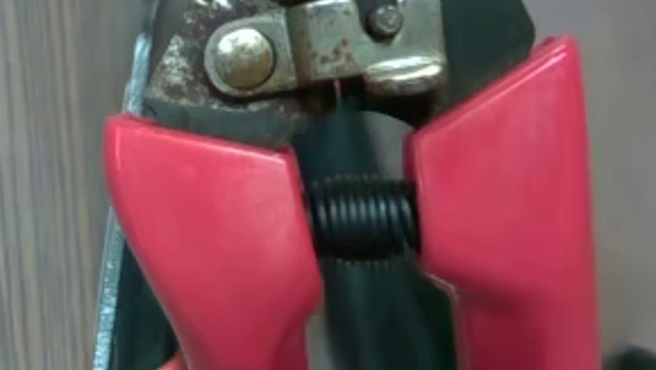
<question>Is the surface at (116, 110) located more distant from the camera compared to the surface at (216, 62)?</question>
<answer>Yep.</answer>
<question>Need depth of the surface at (248, 175) from the camera. (in centimeters)</question>
<answer>7.1 centimetres from the camera.</answer>
<question>Estimate the camera's range to the surface at (473, 334). (in centimeters)</question>
<answer>Roughly 7.6 centimetres from the viewpoint.</answer>
<question>Taking 10 centimetres as the threshold, is the surface at (493, 162) beyond it from the camera?</question>
<answer>Nope.</answer>
<question>how far is the surface at (216, 62) from the surface at (473, 334) in real life
(in centimeters)</question>
<answer>Somewhere around 3.7 centimetres.</answer>
<question>If I'm looking through this camera, how far away is the surface at (69, 19)? (in centimeters)</question>
<answer>15.6 centimetres.</answer>
<question>what depth is the surface at (629, 248) at
(in centimeters)</question>
<answer>It's about 17.6 centimetres away.</answer>
<question>Measure the surface at (493, 162) to the surface at (629, 248), straight line. (in centimeters)</question>
<answer>approx 11.9 centimetres</answer>
